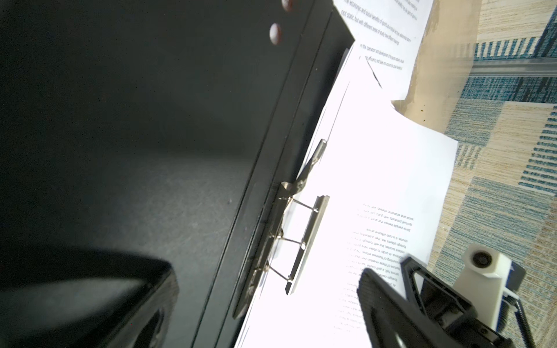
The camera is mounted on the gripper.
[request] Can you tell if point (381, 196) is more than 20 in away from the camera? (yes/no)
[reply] no
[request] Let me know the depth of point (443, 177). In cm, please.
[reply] around 23.5 cm
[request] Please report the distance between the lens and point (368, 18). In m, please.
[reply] around 0.133 m
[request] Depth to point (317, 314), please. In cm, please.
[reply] around 19.1 cm
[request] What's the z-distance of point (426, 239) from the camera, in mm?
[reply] around 233 mm
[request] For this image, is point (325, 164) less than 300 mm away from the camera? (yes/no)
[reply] yes
